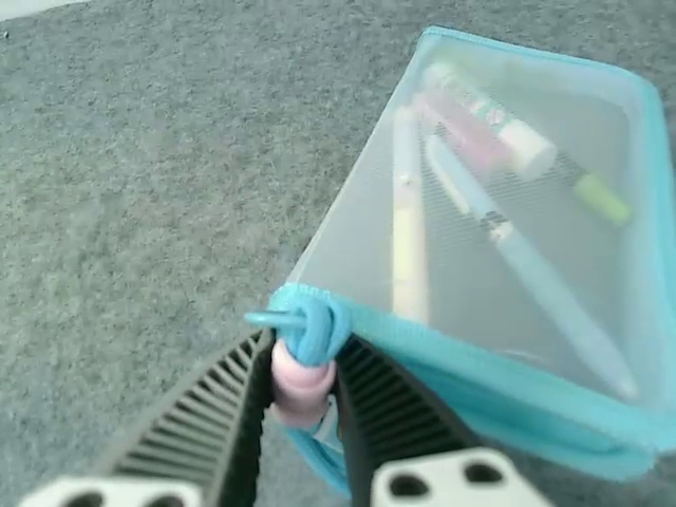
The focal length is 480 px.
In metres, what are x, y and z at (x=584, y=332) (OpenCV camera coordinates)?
(0.089, 0.028, 0.171)

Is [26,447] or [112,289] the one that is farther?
[112,289]

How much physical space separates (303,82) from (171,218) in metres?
0.109

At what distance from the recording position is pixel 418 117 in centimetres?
23.5

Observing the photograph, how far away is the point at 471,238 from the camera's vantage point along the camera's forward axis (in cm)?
19.6

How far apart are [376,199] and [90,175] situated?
16.5cm

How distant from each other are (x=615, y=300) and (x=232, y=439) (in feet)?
0.497

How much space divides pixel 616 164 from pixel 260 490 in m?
0.195

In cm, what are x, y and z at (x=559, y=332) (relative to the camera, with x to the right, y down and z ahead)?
(8.0, 2.8, 17.2)

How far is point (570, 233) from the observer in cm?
19.2

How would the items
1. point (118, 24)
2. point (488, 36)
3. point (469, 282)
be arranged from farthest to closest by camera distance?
point (118, 24) > point (488, 36) > point (469, 282)

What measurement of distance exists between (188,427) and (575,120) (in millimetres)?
211

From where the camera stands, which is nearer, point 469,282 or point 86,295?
point 469,282

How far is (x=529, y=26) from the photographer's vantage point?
270 millimetres

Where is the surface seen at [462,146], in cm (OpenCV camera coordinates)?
(5.8, -5.0, 22.1)

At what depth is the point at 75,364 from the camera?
208mm

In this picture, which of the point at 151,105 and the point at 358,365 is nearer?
the point at 358,365

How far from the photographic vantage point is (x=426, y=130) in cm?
23.0

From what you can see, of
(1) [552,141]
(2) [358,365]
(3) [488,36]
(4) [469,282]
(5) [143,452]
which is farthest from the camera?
(3) [488,36]

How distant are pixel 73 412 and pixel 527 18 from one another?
0.305 meters

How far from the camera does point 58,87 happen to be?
1.026 ft

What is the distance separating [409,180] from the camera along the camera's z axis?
21.7 centimetres

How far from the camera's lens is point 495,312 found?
0.587 ft
